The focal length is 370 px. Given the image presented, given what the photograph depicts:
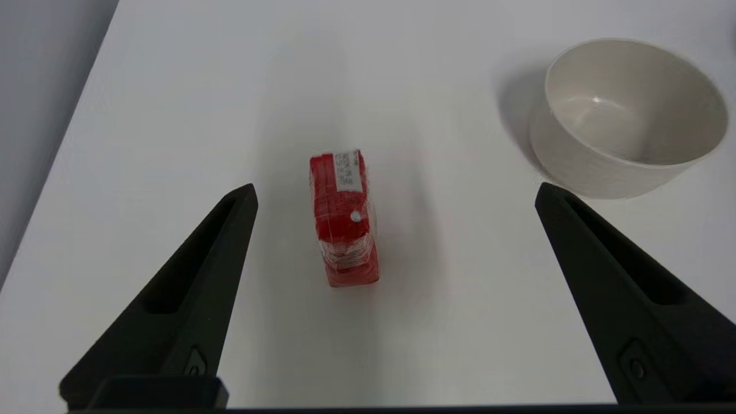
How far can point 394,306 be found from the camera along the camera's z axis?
241mm

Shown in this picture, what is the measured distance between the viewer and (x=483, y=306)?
0.784 ft

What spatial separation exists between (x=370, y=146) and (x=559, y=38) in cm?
22.1

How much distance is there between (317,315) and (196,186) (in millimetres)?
142

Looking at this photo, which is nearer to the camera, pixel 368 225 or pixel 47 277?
pixel 368 225

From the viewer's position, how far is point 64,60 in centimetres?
35.0

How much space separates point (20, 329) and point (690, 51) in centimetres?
57.9

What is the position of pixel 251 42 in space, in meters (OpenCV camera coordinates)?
(-0.120, -0.168, 0.364)

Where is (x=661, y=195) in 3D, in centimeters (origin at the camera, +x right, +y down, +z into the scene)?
(21.3, -1.3, 27.2)

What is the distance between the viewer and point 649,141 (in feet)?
0.94

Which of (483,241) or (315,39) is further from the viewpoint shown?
(315,39)

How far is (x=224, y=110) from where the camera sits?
1.059 ft

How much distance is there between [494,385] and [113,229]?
28.4 cm

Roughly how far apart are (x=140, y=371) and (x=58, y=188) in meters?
0.31

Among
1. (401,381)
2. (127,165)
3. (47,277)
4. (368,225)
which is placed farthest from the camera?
(127,165)

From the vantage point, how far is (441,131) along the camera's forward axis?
1.002 feet

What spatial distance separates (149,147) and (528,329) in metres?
0.32

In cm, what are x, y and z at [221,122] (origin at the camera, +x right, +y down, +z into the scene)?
(-13.1, -7.7, 31.7)

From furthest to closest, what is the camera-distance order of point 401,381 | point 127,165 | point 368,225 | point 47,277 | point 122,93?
point 122,93 → point 127,165 → point 47,277 → point 401,381 → point 368,225

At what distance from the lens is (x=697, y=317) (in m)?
0.07

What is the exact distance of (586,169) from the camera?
244 millimetres

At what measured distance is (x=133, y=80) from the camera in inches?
13.55
